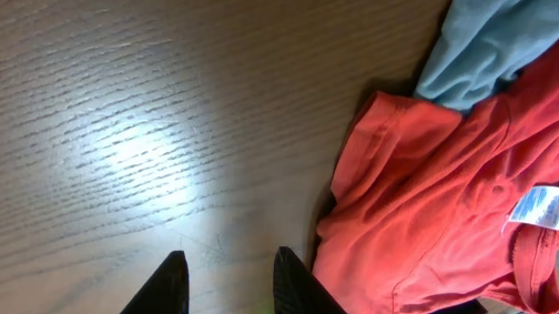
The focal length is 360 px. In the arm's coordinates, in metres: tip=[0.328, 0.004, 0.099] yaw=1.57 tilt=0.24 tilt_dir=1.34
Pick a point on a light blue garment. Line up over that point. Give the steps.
Light blue garment: pixel (518, 4)
Where the gripper would land: (180, 116)
Gap right in the picture ≈ 0.182 m
Gap up in the picture ≈ 0.054 m
Picture right, in the arm's axes = (cos(yaw), sin(yaw)) = (cos(1.57), sin(1.57)) = (0.001, 1.000)
Picture up, in the arm's axes = (-sin(yaw), cos(yaw)) = (-1.000, 0.001)
Move = gap right × picture right + gap up × picture up = 0.182 × (0.001, 1.000) + 0.054 × (-1.000, 0.001) = (-0.054, 0.182) m
New position = tip + move = (0.328, 0.004) + (-0.054, 0.182) = (0.274, 0.186) m
Length of the move = √((-0.054)² + 0.182²) = 0.190 m
Lined up to begin with (within 0.02 m)? 0.190 ≥ 0.02, so no
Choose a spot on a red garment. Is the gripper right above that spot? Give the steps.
Red garment: pixel (437, 171)
Where the gripper would land: (180, 116)
Gap right in the picture ≈ 0.146 m
Gap up in the picture ≈ -0.036 m
Picture right, in the arm's axes = (cos(yaw), sin(yaw)) = (cos(1.57), sin(1.57)) = (0.001, 1.000)
Picture up, in the arm's axes = (-sin(yaw), cos(yaw)) = (-1.000, 0.001)
Move = gap right × picture right + gap up × picture up = 0.146 × (0.001, 1.000) + (-0.036) × (-1.000, 0.001) = (0.036, 0.146) m
New position = tip + move = (0.328, 0.004) + (0.036, 0.146) = (0.364, 0.150) m
Length of the move = √(0.036² + 0.146²) = 0.150 m
Lined up (within 0.02 m)? 0.150 ≥ 0.02, so no
